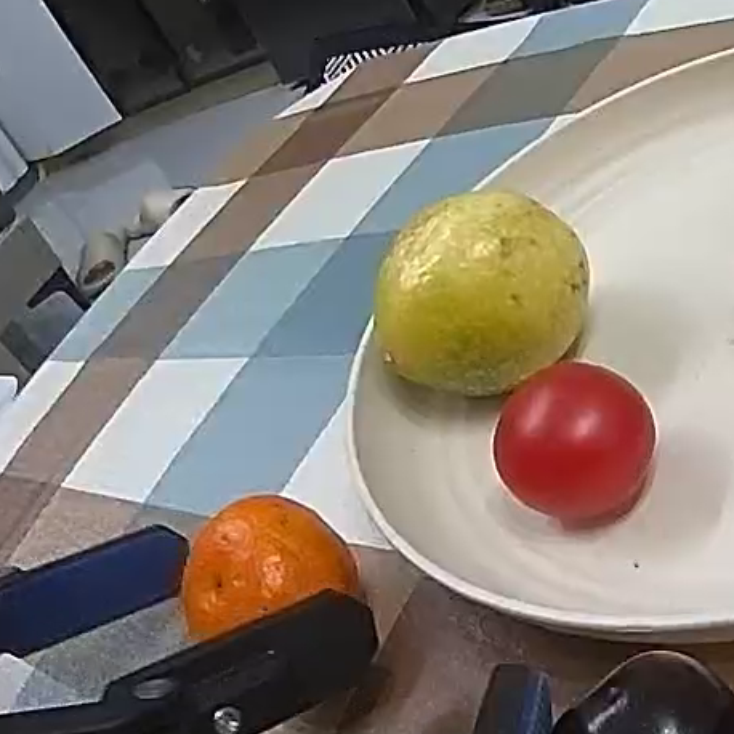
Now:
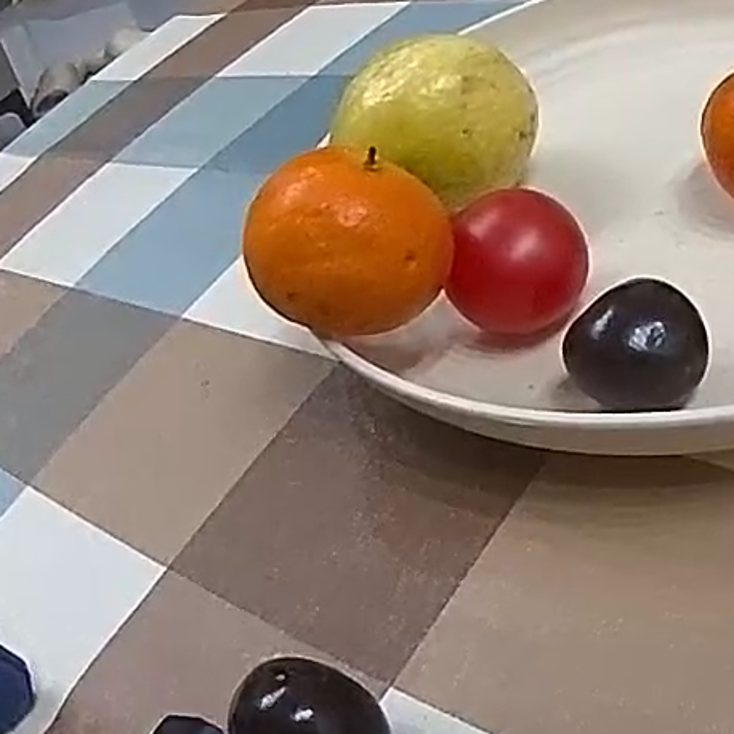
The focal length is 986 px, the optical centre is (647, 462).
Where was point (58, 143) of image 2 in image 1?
[103, 344]
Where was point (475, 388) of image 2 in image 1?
[576, 578]
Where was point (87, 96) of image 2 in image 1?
[124, 289]
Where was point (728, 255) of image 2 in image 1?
out of view
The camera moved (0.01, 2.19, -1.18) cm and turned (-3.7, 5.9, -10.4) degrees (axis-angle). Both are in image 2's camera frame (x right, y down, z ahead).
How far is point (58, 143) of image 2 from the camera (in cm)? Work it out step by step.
Same point in image 1: (103, 344)
Lens distortion: too large to triangulate
Estimated depth ~ 40.0 cm
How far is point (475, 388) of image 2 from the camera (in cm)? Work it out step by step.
Same point in image 1: (576, 578)
Lens distortion: small
Corrected for the turn = (576, 578) rotated by (3.7, -5.9, 10.4) degrees = (460, 491)
Shift in y = 491 - 388 = 103 px
Pixels from centre = 491 - 462 = 29 px
Depth = (focal length * move down - pixels from centre * move ahead) / shift = (986 * 2.19 - 29 * (-1.18)) / 103 = (2159.34 - (-34.22)) / 103 = 2193.56 / 103 = 21.3 cm
